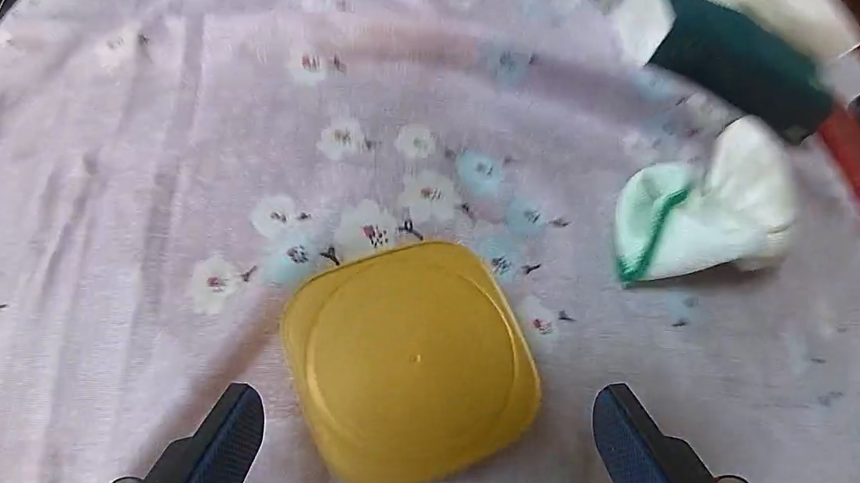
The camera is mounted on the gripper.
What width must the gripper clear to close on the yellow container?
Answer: About 6.6cm.
